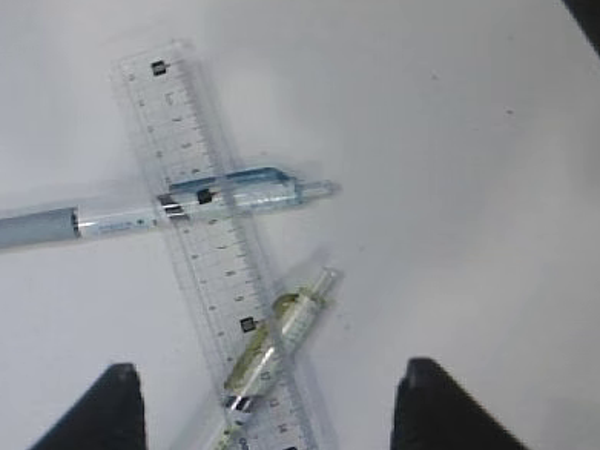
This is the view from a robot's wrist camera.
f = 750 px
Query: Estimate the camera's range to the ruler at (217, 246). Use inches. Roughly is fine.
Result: 11
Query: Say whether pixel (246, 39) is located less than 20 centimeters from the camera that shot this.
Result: no
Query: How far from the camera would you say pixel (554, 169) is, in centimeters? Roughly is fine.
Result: 29
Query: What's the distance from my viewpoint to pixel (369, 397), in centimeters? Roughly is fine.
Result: 29
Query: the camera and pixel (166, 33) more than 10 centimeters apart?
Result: yes
